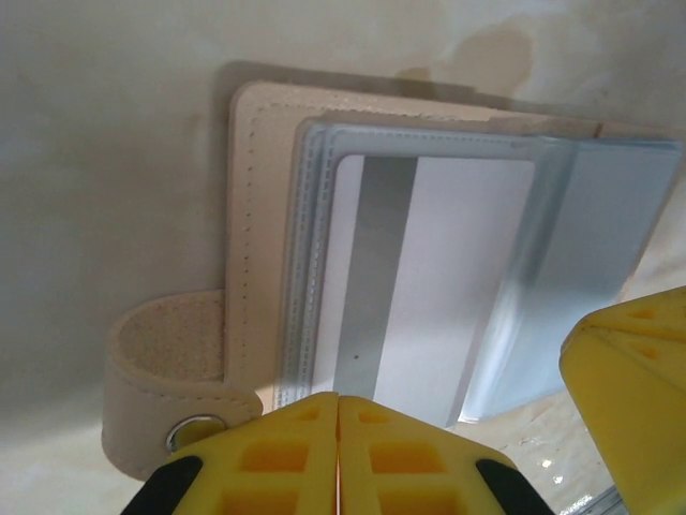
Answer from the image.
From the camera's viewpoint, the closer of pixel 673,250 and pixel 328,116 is pixel 328,116.
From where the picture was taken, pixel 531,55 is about 10.1 cm away.
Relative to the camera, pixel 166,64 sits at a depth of 6.7 cm.
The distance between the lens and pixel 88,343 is 8.0 cm.
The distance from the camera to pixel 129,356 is 8.0 cm.
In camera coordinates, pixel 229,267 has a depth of 8.4 cm.
